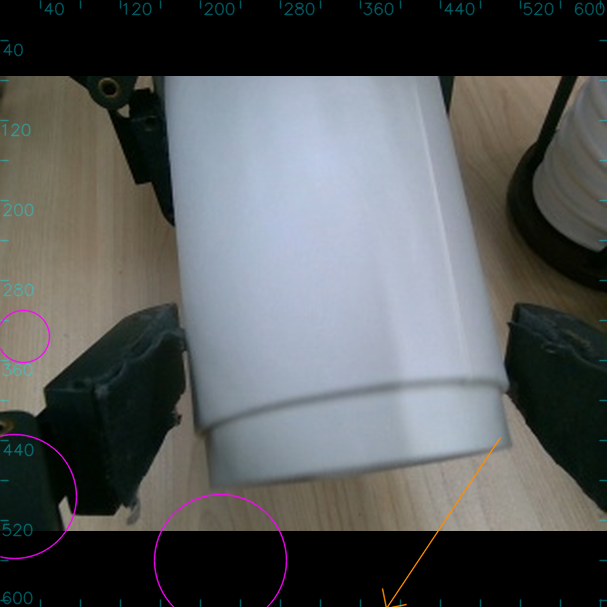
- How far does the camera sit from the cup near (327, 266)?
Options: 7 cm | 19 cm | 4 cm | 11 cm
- 7 cm
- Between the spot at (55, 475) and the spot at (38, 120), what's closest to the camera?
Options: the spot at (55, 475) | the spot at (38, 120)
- the spot at (55, 475)
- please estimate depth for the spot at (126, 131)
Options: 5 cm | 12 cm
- 12 cm
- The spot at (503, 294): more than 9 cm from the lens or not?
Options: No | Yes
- Yes
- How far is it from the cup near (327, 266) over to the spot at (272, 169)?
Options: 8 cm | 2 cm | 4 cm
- 2 cm
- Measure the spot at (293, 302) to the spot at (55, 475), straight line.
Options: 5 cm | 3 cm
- 5 cm
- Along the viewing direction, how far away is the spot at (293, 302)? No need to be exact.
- 7 cm
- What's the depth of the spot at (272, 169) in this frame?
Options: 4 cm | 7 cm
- 7 cm
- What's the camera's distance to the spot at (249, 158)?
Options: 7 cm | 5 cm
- 7 cm
